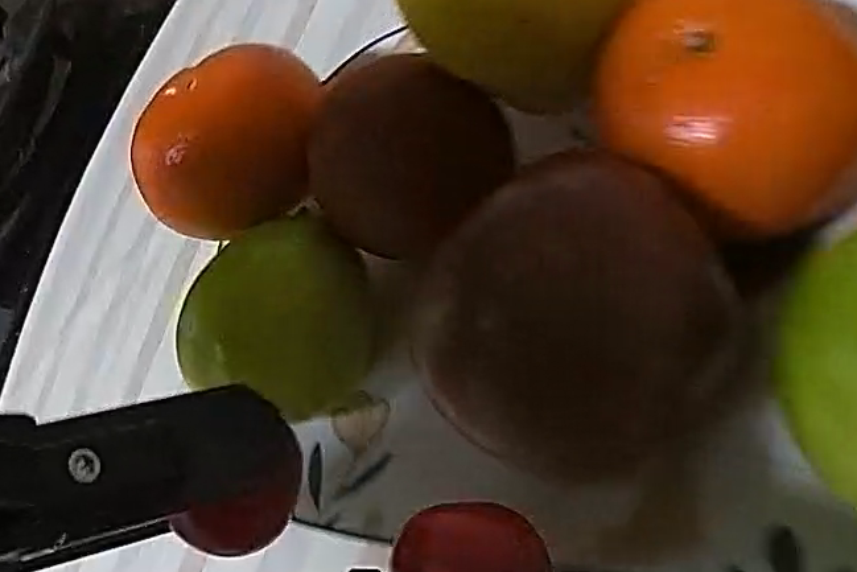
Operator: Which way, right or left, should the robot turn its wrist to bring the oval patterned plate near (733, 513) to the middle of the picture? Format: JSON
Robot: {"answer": "right"}
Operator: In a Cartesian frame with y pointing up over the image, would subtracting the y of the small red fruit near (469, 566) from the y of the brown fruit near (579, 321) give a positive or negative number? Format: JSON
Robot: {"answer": "positive"}
